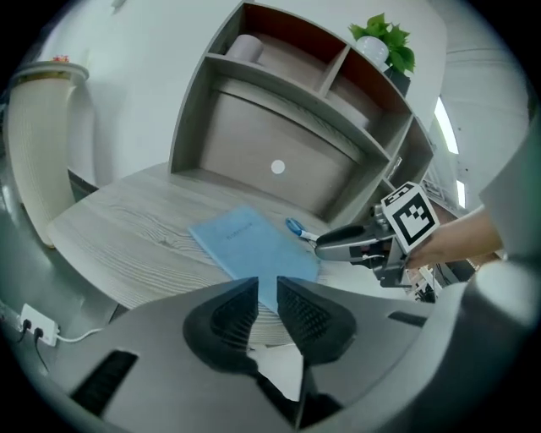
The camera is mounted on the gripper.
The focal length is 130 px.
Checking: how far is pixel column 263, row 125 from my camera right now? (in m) Roughly 0.373 metres.
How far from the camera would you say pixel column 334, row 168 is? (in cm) Roughly 45.4 centimetres.
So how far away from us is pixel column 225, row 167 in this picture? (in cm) Roughly 44.0 centimetres.
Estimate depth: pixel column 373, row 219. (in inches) Roughly 6.8 inches.
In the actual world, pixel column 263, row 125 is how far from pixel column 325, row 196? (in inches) Roughly 14.6 inches.
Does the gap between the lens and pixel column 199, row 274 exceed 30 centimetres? No.
